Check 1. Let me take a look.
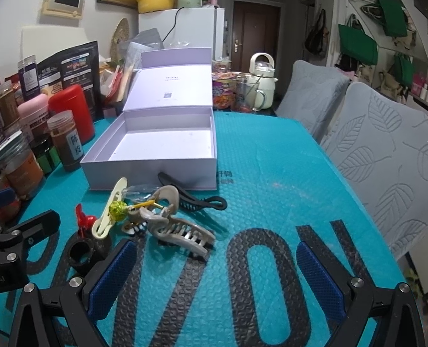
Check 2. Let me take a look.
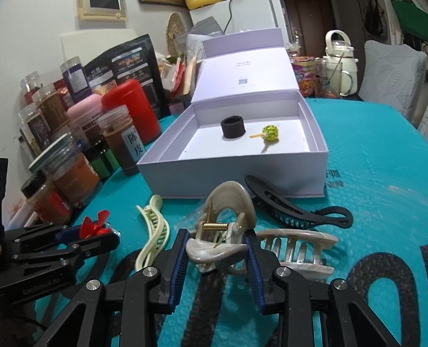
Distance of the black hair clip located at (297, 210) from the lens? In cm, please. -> roughly 16.3 cm
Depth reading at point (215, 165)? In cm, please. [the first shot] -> roughly 27.5 cm
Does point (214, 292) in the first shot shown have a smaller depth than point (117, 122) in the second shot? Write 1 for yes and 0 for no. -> 1
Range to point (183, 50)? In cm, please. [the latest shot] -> roughly 63.6 cm
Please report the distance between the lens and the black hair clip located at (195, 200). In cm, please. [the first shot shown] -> roughly 25.7 cm
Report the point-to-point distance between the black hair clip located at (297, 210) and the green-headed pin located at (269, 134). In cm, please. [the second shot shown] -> roughly 15.5 cm
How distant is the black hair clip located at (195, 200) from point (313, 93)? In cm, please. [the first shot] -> roughly 75.6 cm
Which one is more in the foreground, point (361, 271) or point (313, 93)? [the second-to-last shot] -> point (361, 271)
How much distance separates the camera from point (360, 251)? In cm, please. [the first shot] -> roughly 20.1 cm
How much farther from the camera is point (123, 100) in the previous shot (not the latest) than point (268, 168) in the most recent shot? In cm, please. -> 30.2 cm
